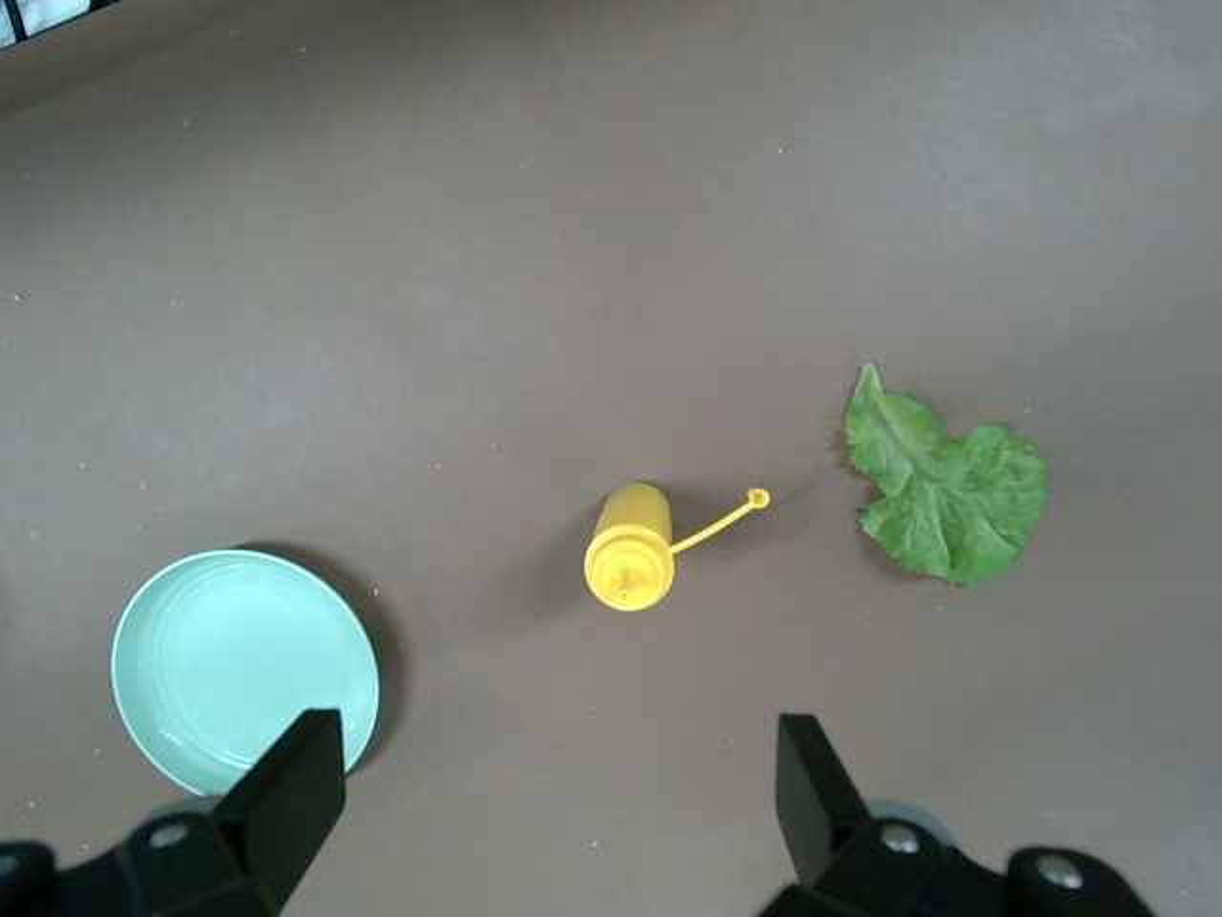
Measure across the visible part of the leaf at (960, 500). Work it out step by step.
Physical span: about 13.8 cm
Opposite edges: (852, 449), (1028, 532)
Span in the image = sqrt((1028 - 852)^2 + (532 - 449)^2) = 195 px
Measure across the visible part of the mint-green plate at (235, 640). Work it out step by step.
Physical span: about 19.4 cm
Opposite edges: (114, 694), (367, 641)
Span in the image = sqrt((367 - 114)^2 + (694 - 641)^2) = 258 px
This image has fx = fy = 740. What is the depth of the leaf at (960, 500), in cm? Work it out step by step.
Distance = focal length * physical span / span in the image = 740 * 13.8 / 195 = 52.4 cm
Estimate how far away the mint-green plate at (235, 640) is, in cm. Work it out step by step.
Distance = focal length * physical span / span in the image = 740 * 19.4 / 258 = 55.6 cm
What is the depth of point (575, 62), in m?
0.486
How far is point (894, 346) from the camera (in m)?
0.503
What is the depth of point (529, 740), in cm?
55.6
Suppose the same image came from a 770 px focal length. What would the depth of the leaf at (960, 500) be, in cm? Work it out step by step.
Distance = focal length * physical span / span in the image = 770 * 13.8 / 195 = 54.5 cm
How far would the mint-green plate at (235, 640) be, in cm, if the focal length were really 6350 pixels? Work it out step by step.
Distance = focal length * physical span / span in the image = 6350 * 19.4 / 258 = 477.5 cm
